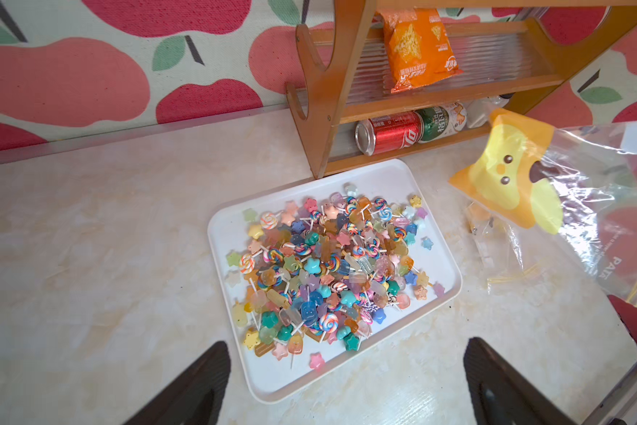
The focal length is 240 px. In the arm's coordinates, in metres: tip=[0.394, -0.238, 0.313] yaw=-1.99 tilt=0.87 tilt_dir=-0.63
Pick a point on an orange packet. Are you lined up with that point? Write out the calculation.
Orange packet: pixel (414, 45)
Going straight down, the gripper lands at: (297, 326)
Error right in the picture ≈ 0.126 m
Error up in the picture ≈ 0.332 m
Picture right, in the arm's axes = (cos(yaw), sin(yaw)) = (cos(-1.99), sin(-1.99)) = (-0.407, -0.913)
Picture up, in the arm's axes = (-sin(yaw), cos(yaw)) = (0.913, -0.407)
Move = error right × picture right + error up × picture up = 0.126 × (-0.407, -0.913) + 0.332 × (0.913, -0.407) = (0.252, -0.250) m
Target = tip + move = (0.394, -0.238) + (0.252, -0.250) = (0.646, -0.488) m
Distance to move = √(0.252² + (-0.250)²) = 0.355 m
Lined up (within 0.02 m)? 0.355 ≥ 0.02, so no
